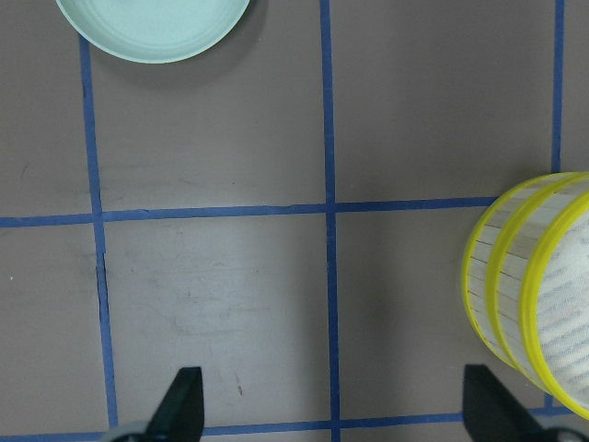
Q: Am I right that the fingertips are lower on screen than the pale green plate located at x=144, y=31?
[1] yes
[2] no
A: 1
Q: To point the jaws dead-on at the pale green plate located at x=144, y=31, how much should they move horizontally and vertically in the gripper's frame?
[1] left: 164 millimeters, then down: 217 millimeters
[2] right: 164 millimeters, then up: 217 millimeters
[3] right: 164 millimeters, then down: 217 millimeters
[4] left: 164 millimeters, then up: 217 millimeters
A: 4
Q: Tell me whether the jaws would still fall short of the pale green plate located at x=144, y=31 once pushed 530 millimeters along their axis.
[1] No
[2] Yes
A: 1
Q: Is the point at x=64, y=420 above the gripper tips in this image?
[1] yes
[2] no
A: 2
